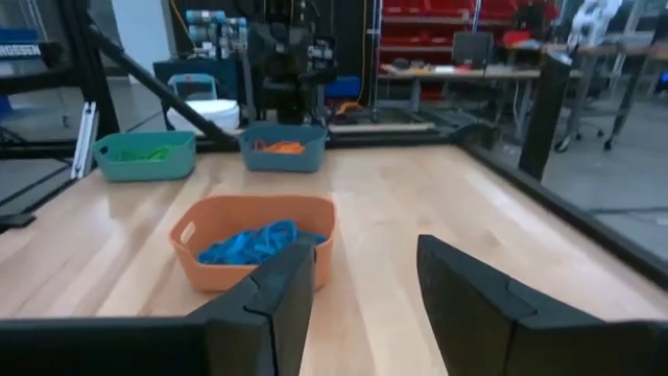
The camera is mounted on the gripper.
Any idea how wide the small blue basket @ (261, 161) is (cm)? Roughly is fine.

15

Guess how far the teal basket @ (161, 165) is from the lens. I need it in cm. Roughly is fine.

55

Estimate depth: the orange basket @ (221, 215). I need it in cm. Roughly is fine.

38

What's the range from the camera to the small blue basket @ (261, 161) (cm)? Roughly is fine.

60

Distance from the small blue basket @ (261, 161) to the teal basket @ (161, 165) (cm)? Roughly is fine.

16

